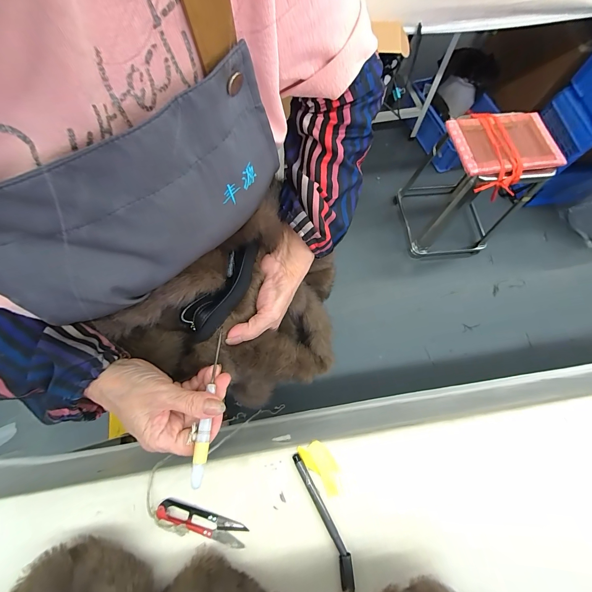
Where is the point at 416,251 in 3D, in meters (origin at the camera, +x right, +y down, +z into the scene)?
(0.578, -0.213, 1.374)

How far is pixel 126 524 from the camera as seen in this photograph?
1.096 feet

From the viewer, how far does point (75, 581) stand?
28.4 centimetres

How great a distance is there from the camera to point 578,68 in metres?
1.272

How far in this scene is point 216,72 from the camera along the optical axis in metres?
0.167

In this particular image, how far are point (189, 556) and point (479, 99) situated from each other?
223.4cm

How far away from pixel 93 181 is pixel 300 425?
1.621 feet

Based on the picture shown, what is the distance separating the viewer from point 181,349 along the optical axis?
0.313 meters

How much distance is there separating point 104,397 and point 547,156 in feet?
4.492

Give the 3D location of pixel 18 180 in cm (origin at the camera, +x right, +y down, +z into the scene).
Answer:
(-13.7, -5.7, 14.2)

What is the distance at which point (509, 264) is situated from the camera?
145.2 centimetres

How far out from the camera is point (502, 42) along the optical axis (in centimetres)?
152.7

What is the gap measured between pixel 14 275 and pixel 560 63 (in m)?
2.126

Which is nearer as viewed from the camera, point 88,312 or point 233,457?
point 88,312

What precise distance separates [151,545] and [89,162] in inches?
15.54

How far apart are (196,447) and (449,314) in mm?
1354

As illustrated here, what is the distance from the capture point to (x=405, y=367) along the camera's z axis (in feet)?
3.987

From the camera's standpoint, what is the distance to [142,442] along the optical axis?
0.789ft

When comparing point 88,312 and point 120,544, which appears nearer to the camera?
point 88,312

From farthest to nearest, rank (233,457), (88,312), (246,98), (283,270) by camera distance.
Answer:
(233,457)
(283,270)
(88,312)
(246,98)

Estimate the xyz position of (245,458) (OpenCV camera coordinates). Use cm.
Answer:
(-6.4, 20.6, 36.4)

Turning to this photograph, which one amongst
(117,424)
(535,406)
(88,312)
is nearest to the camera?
(88,312)

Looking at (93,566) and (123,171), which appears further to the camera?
(93,566)
